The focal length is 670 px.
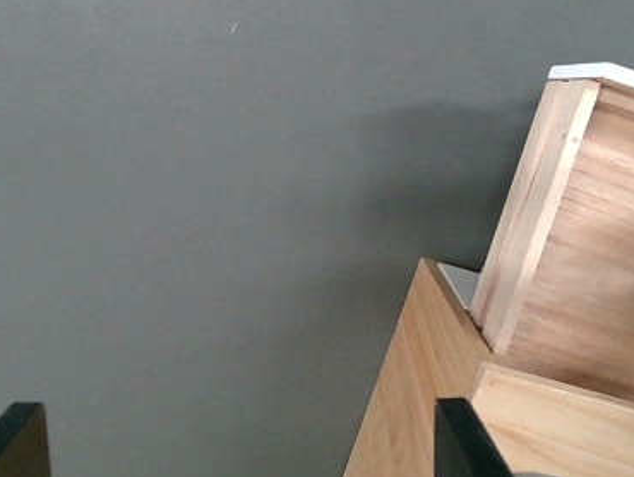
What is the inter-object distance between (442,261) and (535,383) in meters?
0.21

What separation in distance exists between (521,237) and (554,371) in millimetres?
122

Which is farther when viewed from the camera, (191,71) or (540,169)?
(191,71)

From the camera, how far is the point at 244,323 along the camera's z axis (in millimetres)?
613

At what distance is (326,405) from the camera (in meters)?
0.64

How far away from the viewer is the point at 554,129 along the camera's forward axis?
0.42 meters

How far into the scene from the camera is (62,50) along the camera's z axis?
53.5 cm

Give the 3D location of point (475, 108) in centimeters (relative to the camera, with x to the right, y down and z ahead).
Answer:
(13.3, -10.9, 55.9)

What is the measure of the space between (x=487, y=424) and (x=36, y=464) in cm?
31.1

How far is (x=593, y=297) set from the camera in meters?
0.48

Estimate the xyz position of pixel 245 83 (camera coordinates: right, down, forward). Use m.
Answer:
(-0.060, -0.130, 0.547)

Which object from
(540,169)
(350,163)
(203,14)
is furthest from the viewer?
(350,163)

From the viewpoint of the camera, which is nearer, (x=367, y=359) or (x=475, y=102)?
(x=475, y=102)

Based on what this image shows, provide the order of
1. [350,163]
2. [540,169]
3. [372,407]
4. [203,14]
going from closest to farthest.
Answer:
[540,169], [203,14], [350,163], [372,407]

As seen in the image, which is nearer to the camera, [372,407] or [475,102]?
[475,102]

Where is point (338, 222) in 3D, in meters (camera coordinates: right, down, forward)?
(0.018, -0.015, 0.586)

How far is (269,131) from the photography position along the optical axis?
1.838ft

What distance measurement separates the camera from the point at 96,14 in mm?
527

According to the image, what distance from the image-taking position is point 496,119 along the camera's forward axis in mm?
563

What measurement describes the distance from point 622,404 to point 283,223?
11.68 inches

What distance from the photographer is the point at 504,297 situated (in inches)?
16.85

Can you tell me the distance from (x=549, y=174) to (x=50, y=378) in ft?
1.58

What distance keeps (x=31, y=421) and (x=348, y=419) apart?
52.7cm
